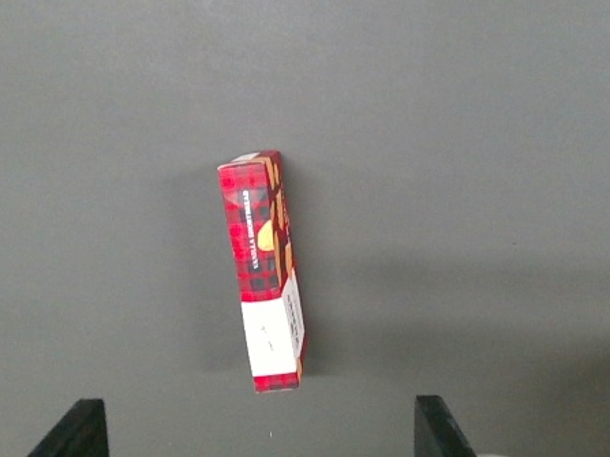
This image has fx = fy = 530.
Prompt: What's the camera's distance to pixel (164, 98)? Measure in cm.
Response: 53.4 cm.

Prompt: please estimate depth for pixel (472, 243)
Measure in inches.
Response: 21.7 in.

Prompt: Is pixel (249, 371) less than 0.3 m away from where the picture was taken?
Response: No.

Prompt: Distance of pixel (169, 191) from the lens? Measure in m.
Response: 0.555 m.

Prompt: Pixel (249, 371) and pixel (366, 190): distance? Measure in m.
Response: 0.243 m.

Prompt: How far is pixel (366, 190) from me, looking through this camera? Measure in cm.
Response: 54.4 cm.

